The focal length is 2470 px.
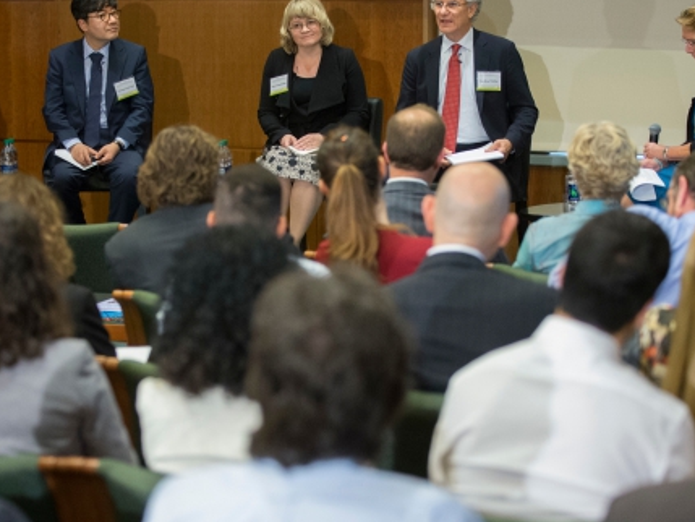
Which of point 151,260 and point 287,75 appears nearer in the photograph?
point 151,260

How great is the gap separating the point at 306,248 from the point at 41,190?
7927 mm

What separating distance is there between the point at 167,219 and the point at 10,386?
10.2 ft

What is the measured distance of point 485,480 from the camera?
4.28 metres

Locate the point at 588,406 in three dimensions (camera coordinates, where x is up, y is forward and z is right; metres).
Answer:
(-0.25, 4.19, 0.41)

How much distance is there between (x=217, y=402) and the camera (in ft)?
14.8

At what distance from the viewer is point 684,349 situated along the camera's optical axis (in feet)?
16.4

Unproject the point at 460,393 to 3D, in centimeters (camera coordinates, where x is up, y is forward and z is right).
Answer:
(-23, 433, 20)

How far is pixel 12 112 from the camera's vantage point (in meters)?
16.6

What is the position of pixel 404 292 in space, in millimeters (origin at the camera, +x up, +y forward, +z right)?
(-73, 5738, 132)

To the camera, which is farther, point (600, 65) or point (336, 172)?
point (600, 65)

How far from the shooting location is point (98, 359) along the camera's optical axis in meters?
5.98

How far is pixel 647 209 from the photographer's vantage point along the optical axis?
7.72 meters

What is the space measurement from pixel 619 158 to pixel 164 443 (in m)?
3.89

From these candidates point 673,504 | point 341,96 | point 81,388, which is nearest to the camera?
point 673,504

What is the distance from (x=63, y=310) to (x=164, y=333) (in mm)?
668

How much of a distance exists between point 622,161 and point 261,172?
1.60 meters

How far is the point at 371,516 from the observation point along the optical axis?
305 cm

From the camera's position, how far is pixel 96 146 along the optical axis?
46.2ft

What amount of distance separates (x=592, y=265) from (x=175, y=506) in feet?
5.24

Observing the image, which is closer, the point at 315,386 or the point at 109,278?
the point at 315,386

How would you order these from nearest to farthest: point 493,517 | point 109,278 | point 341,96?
point 493,517, point 109,278, point 341,96

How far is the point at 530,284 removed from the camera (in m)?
5.74
